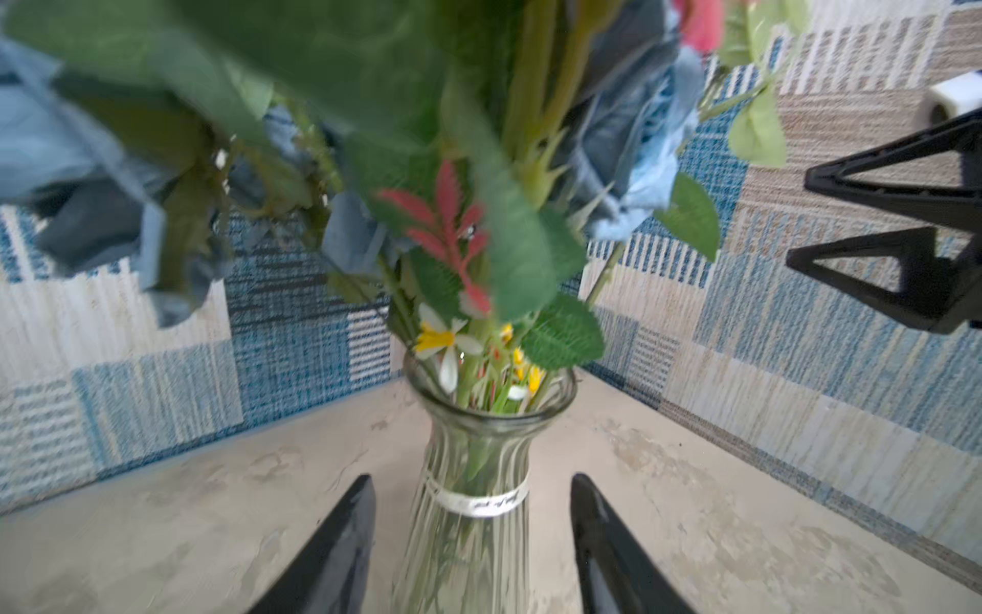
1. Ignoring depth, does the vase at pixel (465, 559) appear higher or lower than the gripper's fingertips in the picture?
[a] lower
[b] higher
[a] lower
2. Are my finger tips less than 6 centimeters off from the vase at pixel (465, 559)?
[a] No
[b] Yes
[a] No
